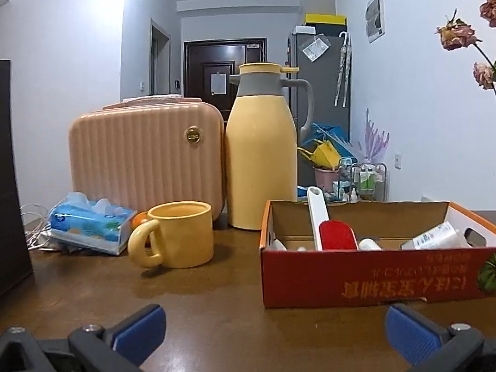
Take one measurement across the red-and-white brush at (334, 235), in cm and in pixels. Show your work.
Actual size ≈ 4.8 cm
Edges: (320, 235), (354, 235)
Apparent size = 354 - 320 = 34 px
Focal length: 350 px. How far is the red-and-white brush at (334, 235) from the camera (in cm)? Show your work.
Distance = focal length * actual size / apparent size = 350 * 4.8 / 34 = 49.4 cm
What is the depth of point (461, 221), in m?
0.521
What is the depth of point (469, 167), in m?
1.248
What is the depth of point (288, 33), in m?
4.377
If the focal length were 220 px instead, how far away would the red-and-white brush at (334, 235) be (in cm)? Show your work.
Distance = focal length * actual size / apparent size = 220 * 4.8 / 34 = 31.1 cm
